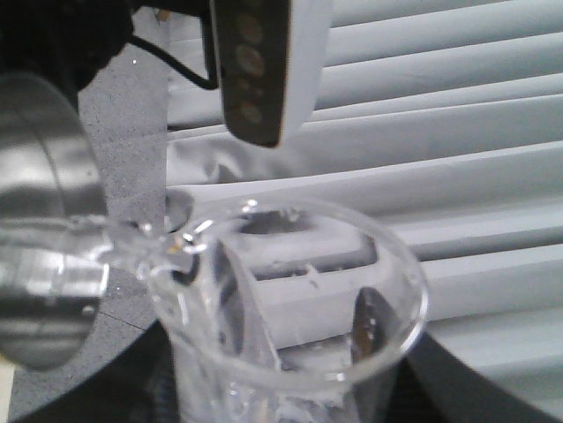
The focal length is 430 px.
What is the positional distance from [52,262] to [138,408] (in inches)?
1.42

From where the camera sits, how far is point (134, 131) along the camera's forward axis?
0.647 m

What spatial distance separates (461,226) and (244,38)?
617 millimetres

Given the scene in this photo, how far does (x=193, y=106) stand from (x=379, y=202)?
1.278 feet

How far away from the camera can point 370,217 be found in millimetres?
714

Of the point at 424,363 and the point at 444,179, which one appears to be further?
the point at 444,179

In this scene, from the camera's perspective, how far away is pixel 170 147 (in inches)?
30.94

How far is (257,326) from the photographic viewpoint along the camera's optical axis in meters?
0.104

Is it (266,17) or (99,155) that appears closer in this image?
(266,17)

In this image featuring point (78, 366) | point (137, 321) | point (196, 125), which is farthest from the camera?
point (196, 125)

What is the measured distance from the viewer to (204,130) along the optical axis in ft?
2.578

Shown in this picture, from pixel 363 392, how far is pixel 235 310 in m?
0.037

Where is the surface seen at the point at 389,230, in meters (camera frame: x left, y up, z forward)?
(-0.170, -0.030, 0.677)

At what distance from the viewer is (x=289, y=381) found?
0.248 feet

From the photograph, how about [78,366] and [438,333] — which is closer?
[78,366]

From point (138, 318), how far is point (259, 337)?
0.529 metres

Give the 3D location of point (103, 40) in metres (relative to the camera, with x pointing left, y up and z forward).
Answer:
(0.041, 0.039, 0.100)

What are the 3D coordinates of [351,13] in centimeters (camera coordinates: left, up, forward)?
(-14.0, 39.5, 86.1)

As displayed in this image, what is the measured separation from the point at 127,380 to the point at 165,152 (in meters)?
0.738

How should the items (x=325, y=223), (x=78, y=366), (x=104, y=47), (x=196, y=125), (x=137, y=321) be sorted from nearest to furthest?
(x=104, y=47)
(x=325, y=223)
(x=78, y=366)
(x=137, y=321)
(x=196, y=125)

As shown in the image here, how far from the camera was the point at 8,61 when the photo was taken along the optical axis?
0.319 ft

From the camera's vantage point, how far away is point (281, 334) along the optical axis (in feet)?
0.348

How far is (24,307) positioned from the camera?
0.080m
